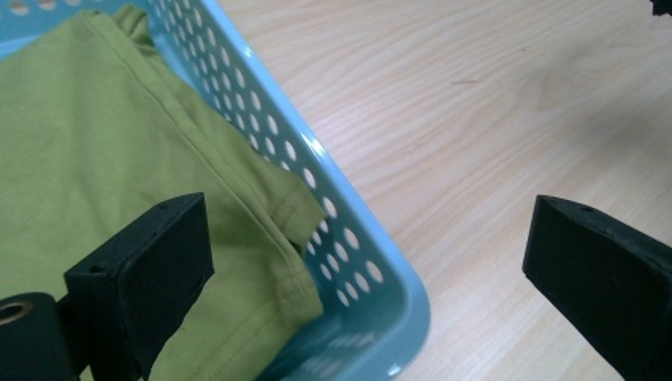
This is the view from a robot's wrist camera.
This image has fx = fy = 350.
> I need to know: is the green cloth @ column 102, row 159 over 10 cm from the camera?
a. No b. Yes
b.
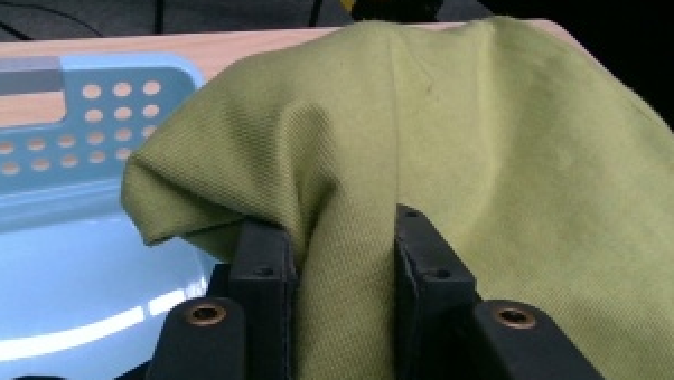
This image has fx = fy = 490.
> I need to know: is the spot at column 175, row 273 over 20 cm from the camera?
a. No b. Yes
b.
